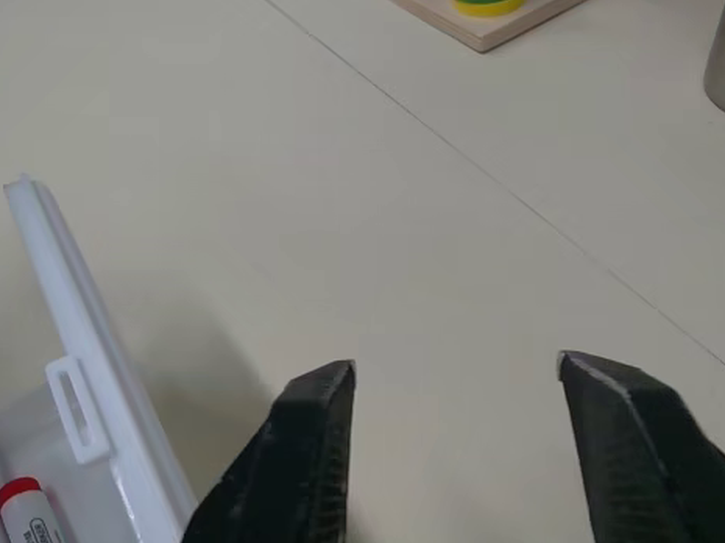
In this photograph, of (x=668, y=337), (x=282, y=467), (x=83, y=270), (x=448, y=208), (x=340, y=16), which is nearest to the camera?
(x=282, y=467)

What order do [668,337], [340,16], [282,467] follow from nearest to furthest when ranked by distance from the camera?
[282,467]
[668,337]
[340,16]

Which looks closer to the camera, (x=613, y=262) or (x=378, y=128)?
(x=613, y=262)

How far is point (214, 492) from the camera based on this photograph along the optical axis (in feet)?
0.222

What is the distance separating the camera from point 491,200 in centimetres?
30.2

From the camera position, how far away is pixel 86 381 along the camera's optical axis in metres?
0.134

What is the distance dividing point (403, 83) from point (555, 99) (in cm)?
9.1

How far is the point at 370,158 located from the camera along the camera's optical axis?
0.334m

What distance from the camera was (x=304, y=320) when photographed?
10.45 inches

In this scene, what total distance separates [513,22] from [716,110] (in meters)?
0.133

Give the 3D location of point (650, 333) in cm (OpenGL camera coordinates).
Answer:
(11.7, -2.5, -24.1)

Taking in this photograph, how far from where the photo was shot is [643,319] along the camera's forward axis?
0.246 metres

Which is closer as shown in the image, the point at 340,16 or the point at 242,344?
the point at 242,344

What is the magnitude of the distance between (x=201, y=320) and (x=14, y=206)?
11.1 cm

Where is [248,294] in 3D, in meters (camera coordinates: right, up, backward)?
(-0.051, -0.010, -0.280)

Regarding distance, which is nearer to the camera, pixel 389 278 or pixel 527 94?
pixel 389 278

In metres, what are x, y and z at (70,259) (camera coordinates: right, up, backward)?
(-0.074, 0.003, -0.160)

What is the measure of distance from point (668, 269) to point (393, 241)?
0.123 meters

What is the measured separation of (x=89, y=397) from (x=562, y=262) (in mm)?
205

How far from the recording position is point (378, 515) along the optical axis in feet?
0.672

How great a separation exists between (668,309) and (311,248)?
0.160m

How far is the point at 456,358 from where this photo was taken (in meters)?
0.243

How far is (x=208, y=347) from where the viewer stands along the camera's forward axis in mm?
263
